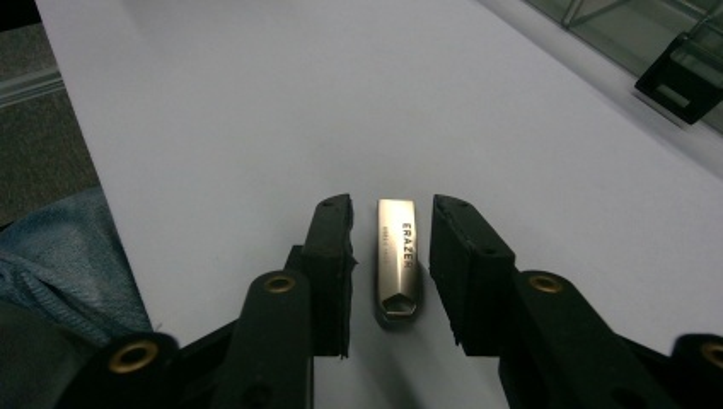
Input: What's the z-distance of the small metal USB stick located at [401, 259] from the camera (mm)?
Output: Maybe 110 millimeters.
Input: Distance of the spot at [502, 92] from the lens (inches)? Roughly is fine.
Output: Roughly 6 inches.
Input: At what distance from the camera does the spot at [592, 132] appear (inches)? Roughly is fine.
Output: Roughly 6 inches from the viewpoint.
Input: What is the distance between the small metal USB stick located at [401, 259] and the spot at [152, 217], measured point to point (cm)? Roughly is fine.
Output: I'd say 8 centimeters.
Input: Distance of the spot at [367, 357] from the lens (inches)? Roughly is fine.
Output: Estimated at 4 inches.
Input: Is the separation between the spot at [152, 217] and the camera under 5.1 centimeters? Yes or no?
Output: no
